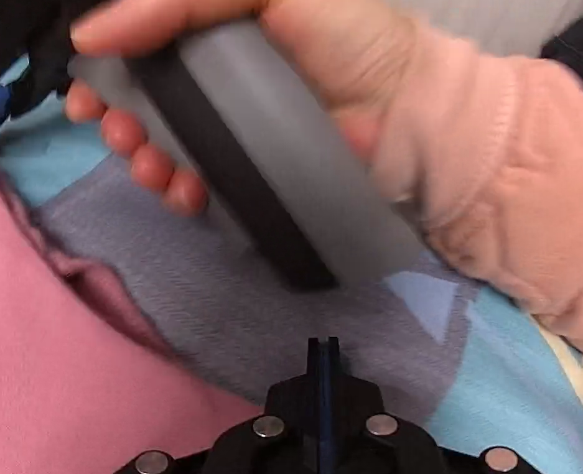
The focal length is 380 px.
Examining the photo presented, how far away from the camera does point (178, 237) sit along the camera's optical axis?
0.132 m

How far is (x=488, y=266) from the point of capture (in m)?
0.124

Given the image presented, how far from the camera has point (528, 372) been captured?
0.124 metres

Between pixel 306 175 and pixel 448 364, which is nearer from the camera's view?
pixel 306 175

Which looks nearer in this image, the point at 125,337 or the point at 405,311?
the point at 125,337

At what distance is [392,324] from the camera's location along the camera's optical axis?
0.127m

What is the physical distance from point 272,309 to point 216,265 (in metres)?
0.024

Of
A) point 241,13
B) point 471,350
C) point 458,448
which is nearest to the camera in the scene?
point 241,13

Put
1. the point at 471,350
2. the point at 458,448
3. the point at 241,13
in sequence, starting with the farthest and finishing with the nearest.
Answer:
the point at 471,350 > the point at 458,448 > the point at 241,13

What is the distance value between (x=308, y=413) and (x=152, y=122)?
83 millimetres

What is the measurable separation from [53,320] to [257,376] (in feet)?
0.218

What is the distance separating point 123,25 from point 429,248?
0.447 ft

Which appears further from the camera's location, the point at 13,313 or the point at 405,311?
the point at 405,311

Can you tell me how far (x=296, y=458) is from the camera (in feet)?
0.234

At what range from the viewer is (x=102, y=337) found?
0.102m

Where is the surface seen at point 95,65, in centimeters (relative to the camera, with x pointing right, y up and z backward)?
(-5.5, 4.7, -8.9)

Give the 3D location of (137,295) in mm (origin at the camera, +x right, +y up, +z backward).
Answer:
(-49, -18, -114)

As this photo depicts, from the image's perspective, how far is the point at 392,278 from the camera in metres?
0.140

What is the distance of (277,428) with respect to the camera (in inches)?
3.02

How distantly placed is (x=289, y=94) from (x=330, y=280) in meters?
0.047

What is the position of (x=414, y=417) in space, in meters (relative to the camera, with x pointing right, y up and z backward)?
(0.038, -0.057, -0.106)

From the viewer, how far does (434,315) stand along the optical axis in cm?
13.3

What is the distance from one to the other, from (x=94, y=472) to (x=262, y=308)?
0.073 metres
